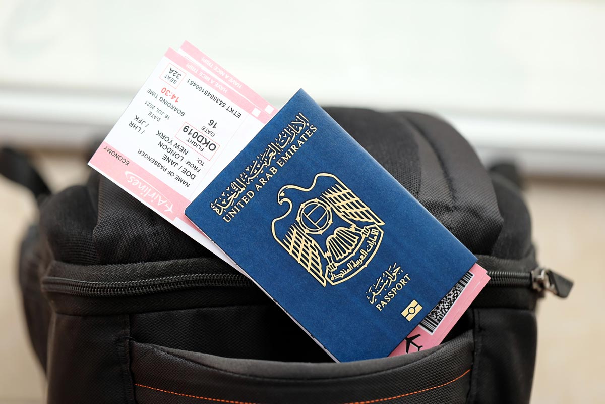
> Would you say point column 423, row 280 lies more than 10 inches from where the camera is? Reply YES or NO.
YES
> Based on this photo, what's the distance between the zipper pull near column 550, row 282 and the pink boarding pass near column 179, row 140? Reply in plain English.
I get 8.6 inches.
> What's the distance from my viewpoint to the pink boarding pass near column 179, row 140? Reply in plain English.
Looks like 17.1 inches.
> Find the depth of the zipper near column 242, row 281. Reply in plain English.
About 17.3 inches from the camera.
> How far back from the lens is the passport cover near column 330, row 235? Reply in plain English.
Close to 16.9 inches.
> Can you tell how far the zipper pull near column 550, row 282 is from the camera? Reply in plain English.
It's 18.5 inches away.
> Less than 30 inches between the lens and point column 123, row 218? Reply YES or NO.
YES
> Q: distance between point column 178, row 329 and point column 214, row 275? Reply in plain English.
Around 1.3 inches, point to point.
